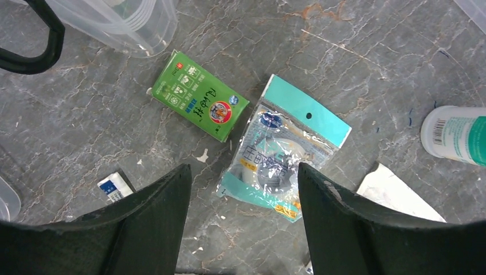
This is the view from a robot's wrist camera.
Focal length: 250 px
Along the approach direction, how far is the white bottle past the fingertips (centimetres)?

4.1 centimetres.

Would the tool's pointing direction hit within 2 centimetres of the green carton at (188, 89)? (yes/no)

No.

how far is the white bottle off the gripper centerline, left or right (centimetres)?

16.0 centimetres to the right.

